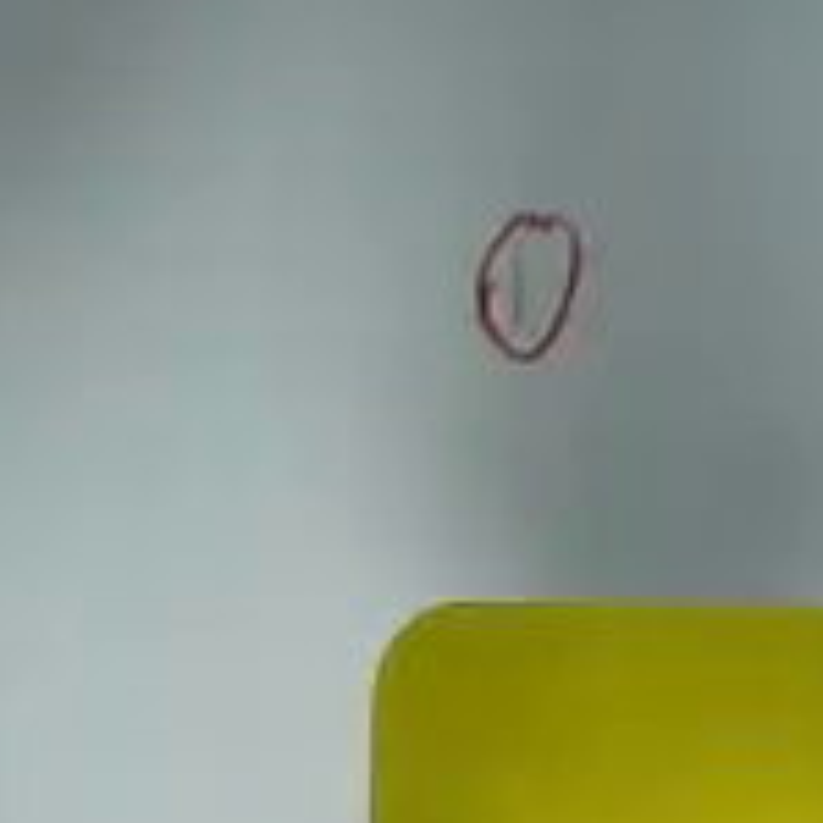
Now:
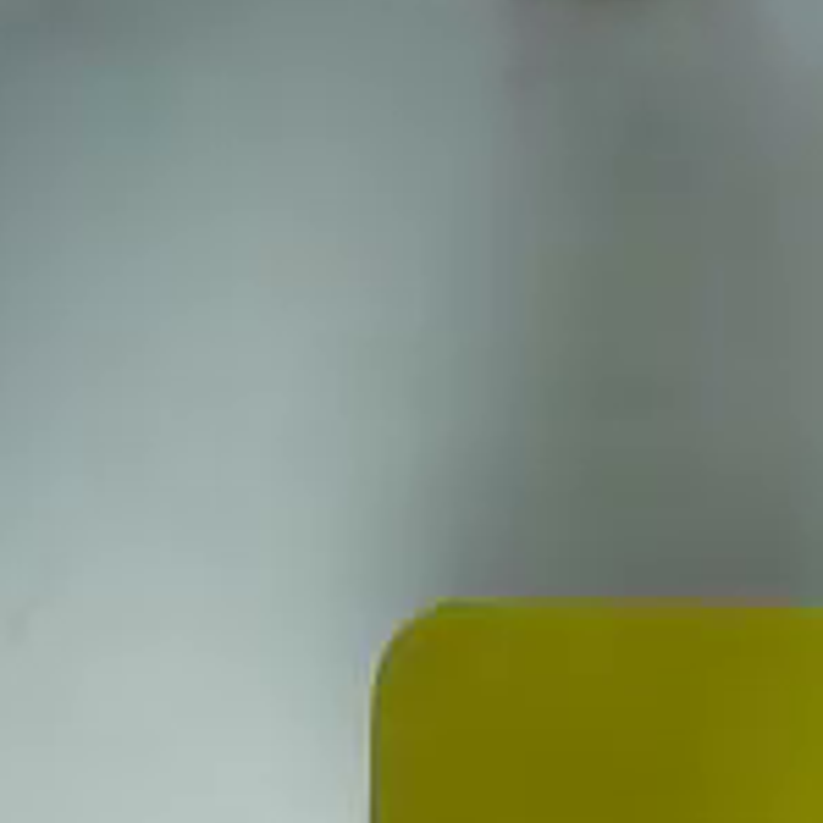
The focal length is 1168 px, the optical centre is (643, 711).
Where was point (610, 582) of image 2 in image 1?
out of view
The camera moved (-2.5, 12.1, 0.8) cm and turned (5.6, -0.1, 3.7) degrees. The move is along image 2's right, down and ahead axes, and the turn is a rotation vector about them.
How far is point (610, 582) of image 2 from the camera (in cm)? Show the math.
Match in image 1: out of view, so can't triangulate
Estimated depth ≈ 22.3 cm
